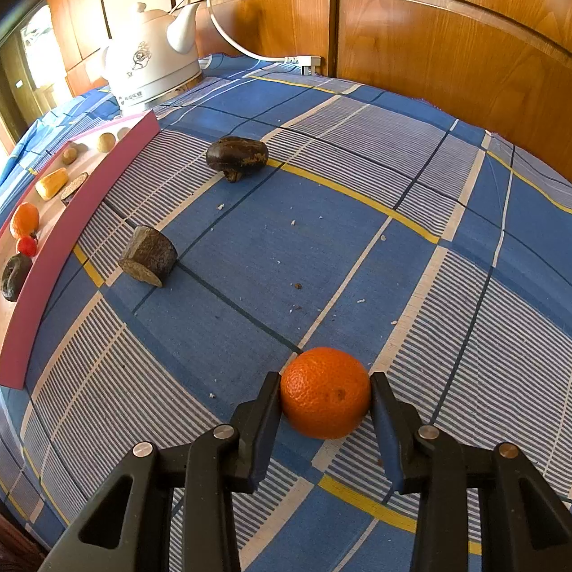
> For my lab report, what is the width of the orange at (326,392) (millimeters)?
36 mm
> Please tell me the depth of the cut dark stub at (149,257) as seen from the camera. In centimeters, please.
13.0 cm
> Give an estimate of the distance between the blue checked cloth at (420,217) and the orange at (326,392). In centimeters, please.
14.1 cm
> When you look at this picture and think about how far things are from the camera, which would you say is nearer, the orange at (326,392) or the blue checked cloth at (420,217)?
The orange
